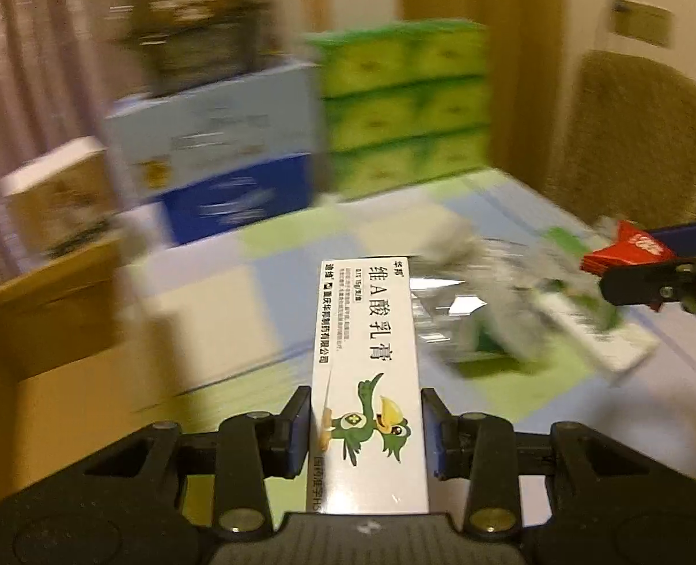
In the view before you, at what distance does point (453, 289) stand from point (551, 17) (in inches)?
34.98

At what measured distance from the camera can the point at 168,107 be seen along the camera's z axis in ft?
1.567

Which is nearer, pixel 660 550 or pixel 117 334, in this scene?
pixel 660 550

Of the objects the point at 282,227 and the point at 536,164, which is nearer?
the point at 282,227

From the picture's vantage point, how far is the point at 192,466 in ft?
0.296

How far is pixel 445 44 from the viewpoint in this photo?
545 mm

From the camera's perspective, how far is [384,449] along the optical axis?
0.413ft

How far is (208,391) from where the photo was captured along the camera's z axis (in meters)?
0.395

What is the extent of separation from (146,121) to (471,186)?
488 mm

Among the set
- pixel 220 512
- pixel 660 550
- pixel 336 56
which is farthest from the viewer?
pixel 336 56

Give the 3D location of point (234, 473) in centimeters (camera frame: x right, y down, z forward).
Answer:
(-2.2, 3.6, 7.4)

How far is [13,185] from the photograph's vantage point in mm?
416

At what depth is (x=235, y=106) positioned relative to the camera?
0.512 m

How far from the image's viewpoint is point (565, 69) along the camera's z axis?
3.031 feet

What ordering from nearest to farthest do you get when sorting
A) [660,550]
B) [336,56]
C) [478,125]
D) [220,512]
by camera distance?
[660,550] < [220,512] < [336,56] < [478,125]

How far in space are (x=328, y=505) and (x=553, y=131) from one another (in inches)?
47.18

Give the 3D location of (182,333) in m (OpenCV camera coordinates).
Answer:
(-0.187, 0.056, 0.459)

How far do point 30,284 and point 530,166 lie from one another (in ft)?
3.779

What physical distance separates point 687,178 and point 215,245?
2.968 ft

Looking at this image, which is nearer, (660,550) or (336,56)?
(660,550)

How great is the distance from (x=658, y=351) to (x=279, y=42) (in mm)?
1484

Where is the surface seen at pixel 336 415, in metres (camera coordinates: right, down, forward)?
(-0.004, 0.043, 0.135)

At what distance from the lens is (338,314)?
166mm
